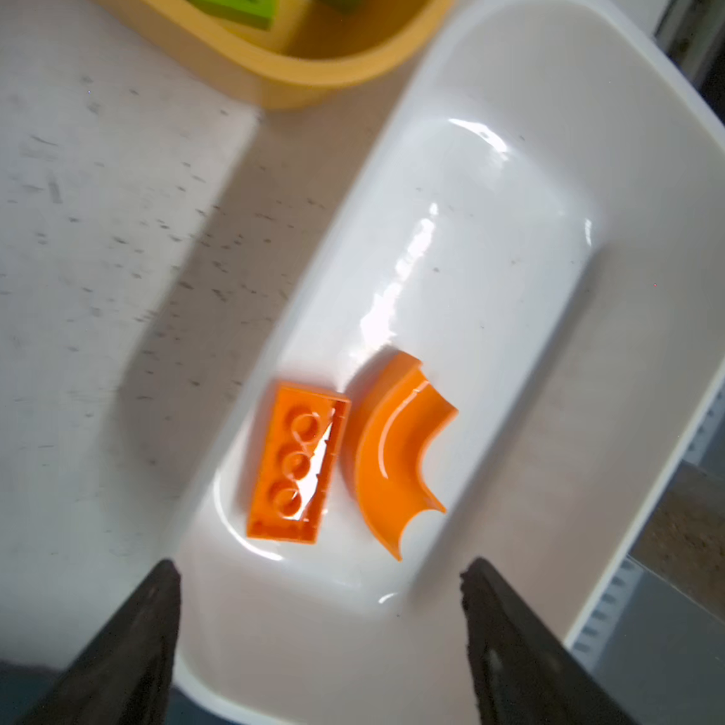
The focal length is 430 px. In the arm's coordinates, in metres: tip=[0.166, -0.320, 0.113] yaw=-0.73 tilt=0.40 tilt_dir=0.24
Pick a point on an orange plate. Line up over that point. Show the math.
Orange plate: at (299, 464)
Where the gripper would land: (264, 430)
Error right in the image ≈ 0.014 m
Error up in the image ≈ -0.016 m
Image right, in the arm's axes = (cos(yaw), sin(yaw)) = (cos(-0.73), sin(-0.73)) = (0.745, -0.667)
Image up, in the arm's axes = (-sin(yaw), cos(yaw)) = (0.667, 0.745)
Move = error right × image right + error up × image up = 0.014 × (0.745, -0.667) + (-0.016) × (0.667, 0.745) = (0.000, -0.021) m
Goal = tip + move = (0.166, -0.320) + (0.000, -0.021) = (0.166, -0.341) m
Length of the move = √(0.000² + (-0.021)²) = 0.021 m
Already lined up (within 0.02 m)? 0.021 ≥ 0.02, so no
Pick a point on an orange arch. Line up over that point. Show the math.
Orange arch: at (400, 453)
Where the gripper would land: (264, 430)
Error right in the image ≈ 0.061 m
Error up in the image ≈ -0.014 m
Image right, in the arm's axes = (cos(yaw), sin(yaw)) = (cos(-0.73), sin(-0.73)) = (0.745, -0.667)
Image up, in the arm's axes = (-sin(yaw), cos(yaw)) = (0.667, 0.745)
Move = error right × image right + error up × image up = 0.061 × (0.745, -0.667) + (-0.014) × (0.667, 0.745) = (0.036, -0.051) m
Goal = tip + move = (0.166, -0.320) + (0.036, -0.051) = (0.202, -0.371) m
Length of the move = √(0.036² + (-0.051)²) = 0.062 m
Already lined up (within 0.02 m)? 0.062 ≥ 0.02, so no
